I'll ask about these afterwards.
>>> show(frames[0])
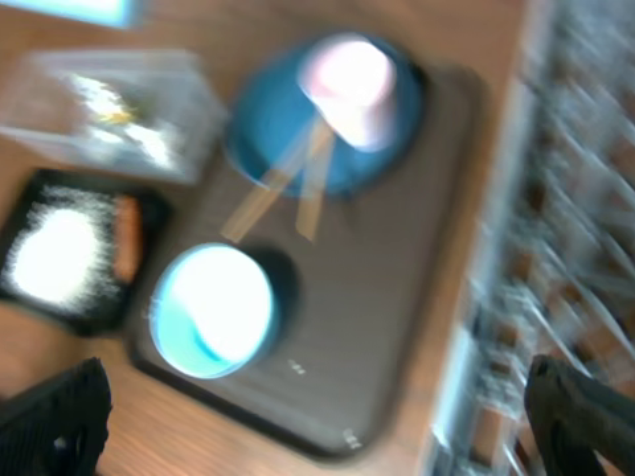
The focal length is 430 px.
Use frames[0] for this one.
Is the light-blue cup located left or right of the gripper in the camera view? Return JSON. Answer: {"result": "left"}
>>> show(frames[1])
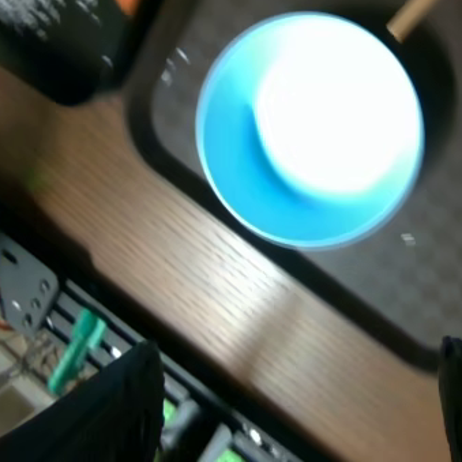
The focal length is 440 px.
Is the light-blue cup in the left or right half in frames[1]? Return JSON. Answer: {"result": "right"}
